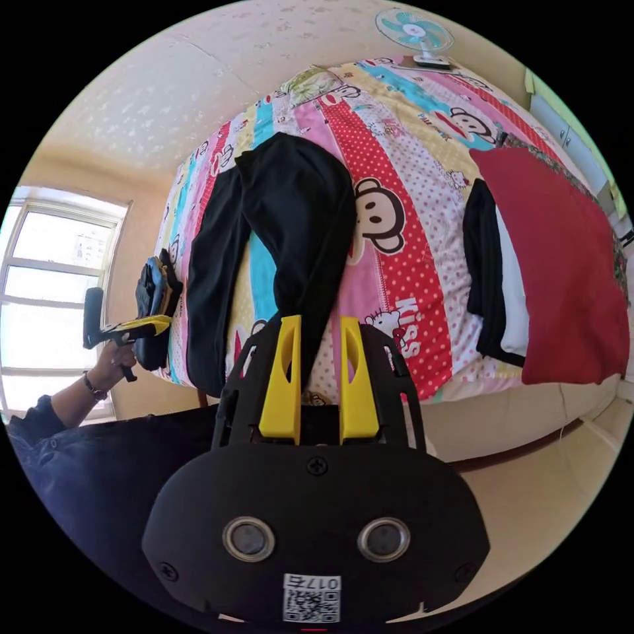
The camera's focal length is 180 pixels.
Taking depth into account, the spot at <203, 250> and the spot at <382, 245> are 24.8 inches apart.
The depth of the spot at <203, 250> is 23.3 inches.
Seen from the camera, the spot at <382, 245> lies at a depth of 13.6 inches.
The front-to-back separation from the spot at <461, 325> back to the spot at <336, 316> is 4.0 inches.
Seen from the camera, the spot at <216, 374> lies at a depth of 21.9 inches.
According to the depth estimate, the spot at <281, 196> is 17.8 inches from the camera.
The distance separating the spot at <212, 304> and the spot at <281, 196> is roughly 15.9 inches.
